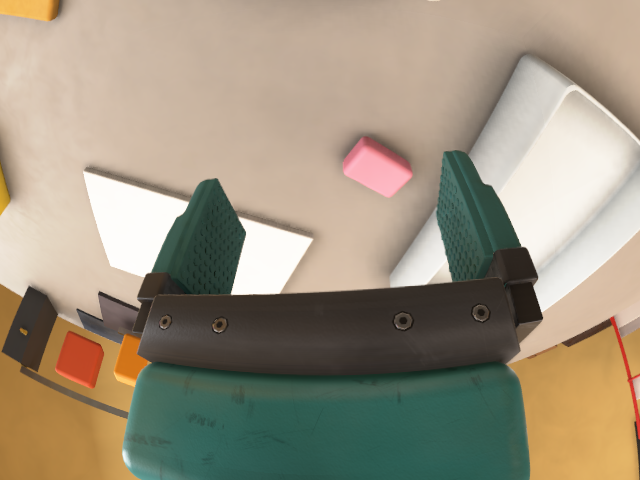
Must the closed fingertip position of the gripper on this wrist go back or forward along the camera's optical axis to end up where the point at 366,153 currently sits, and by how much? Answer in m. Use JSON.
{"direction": "forward", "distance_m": 0.062}

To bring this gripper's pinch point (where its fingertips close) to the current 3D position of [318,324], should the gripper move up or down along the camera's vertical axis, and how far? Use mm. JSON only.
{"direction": "down", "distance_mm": 38}

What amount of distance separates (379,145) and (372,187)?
0.105ft

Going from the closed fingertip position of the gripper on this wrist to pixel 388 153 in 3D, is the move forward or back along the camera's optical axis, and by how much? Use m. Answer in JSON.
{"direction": "forward", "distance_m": 0.070}

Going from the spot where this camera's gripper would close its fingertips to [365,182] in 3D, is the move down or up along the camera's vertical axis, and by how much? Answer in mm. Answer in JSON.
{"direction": "up", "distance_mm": 22}

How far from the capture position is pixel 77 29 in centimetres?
12.4

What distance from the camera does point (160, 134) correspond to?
0.663 feet

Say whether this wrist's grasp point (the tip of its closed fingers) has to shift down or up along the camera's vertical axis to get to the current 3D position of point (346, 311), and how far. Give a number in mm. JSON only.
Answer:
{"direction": "down", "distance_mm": 35}

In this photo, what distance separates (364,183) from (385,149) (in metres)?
0.03

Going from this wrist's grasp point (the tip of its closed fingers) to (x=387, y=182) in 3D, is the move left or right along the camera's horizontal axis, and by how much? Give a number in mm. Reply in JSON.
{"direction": "right", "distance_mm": 44}

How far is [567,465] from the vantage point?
4.774 ft

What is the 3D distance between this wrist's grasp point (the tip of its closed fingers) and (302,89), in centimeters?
9.2

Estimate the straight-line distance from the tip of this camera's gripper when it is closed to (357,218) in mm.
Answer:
140

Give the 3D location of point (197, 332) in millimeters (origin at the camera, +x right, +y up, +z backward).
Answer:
(-31, -23, -68)

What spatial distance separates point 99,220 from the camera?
27.3 cm

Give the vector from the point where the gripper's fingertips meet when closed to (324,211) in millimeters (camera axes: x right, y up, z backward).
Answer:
(-1, 6, -133)

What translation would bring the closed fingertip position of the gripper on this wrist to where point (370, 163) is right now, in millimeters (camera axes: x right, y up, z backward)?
(29, 33, -69)

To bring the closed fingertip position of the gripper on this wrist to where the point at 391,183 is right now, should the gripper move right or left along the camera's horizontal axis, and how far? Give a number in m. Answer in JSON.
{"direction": "right", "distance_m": 0.047}

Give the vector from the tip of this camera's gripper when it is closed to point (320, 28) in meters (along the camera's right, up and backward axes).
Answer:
(-0.005, 0.103, -0.014)

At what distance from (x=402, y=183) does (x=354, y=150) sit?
0.140 feet
